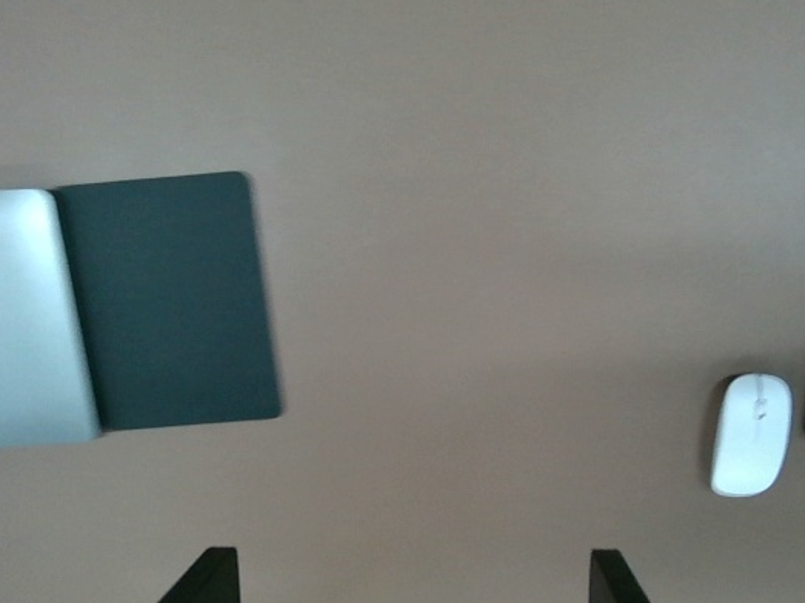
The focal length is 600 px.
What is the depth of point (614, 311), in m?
0.51
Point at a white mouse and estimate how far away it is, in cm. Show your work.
Pixel: (756, 411)
Edges: (744, 495), (761, 373)
Size in the image = sqrt((761 - 744)**2 + (495 - 373)**2) = 123 px
Physical size ~ 11.3 cm
Depth = focal length * physical size / size in the image = 600 * 11.3 / 123 = 55.1 cm
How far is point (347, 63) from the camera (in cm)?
45.6
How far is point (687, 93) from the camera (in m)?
0.47
